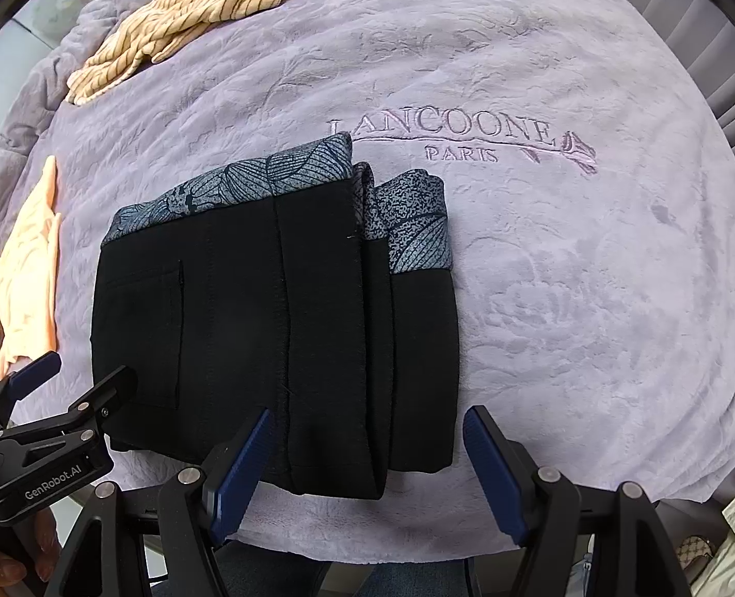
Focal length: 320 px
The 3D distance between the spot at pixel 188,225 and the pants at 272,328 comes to 3.6 inches.
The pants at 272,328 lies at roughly 6.3 inches from the camera.
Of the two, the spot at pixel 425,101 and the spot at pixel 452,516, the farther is the spot at pixel 425,101.
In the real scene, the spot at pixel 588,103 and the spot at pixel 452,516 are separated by 13.4 inches, point to point.
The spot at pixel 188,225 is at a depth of 6.9 inches.
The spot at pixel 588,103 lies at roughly 7.4 inches from the camera.
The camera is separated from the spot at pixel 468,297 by 6.9 inches.
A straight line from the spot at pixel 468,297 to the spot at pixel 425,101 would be 6.1 inches long.
